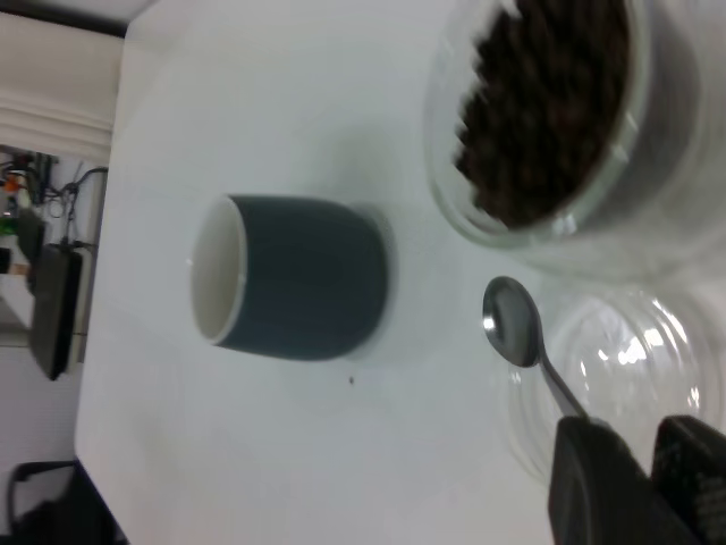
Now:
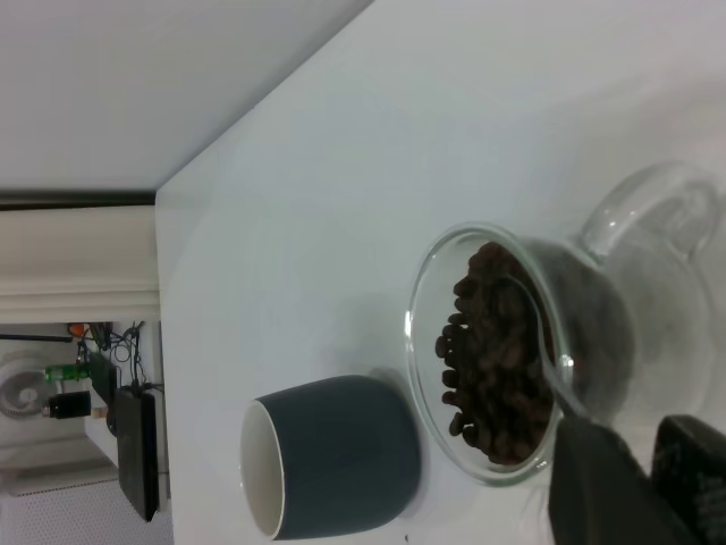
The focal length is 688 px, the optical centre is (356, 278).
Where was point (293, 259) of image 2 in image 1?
[279, 91]
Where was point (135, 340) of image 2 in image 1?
[73, 196]
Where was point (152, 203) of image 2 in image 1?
[122, 36]
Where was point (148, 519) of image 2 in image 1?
[53, 378]
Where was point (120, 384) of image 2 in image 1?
[48, 241]
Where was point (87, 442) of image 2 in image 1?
[3, 305]
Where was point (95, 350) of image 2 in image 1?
[27, 206]
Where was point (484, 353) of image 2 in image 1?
[531, 118]
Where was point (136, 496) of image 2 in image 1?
[45, 353]
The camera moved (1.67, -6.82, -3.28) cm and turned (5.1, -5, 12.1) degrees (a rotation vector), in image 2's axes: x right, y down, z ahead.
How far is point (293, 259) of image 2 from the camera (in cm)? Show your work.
In image 1: (279, 91)
Lens distortion: small
Corrected for the turn = (279, 91) rotated by (-5.1, 5, -12.1) degrees = (310, 170)
Parallax in y = 170 - 259 = -89 px
Pixels from centre = 170 - 278 = -108 px
Depth = (focal length * move down - pixels from centre * move ahead) / parallax = (688 * (-6.82) - (-108) * (-3.28)) / (-89) = (-4692.16 - 354.24) / (-89) = -5046.4 / (-89) = 56.7 cm
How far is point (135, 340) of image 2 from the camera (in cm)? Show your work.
In image 1: (73, 196)
Lens distortion: small
Corrected for the turn = (73, 196) rotated by (-5.1, 5, -12.1) degrees = (137, 312)
Parallax in y = 312 - 340 = -28 px
Pixels from centre = 312 - 278 = 34 px
Depth = (focal length * move down - pixels from centre * move ahead) / parallax = (688 * (-6.82) - 34 * (-3.28)) / (-28) = (-4692.16 - (-111.52)) / (-28) = -4580.64 / (-28) = 163.6 cm
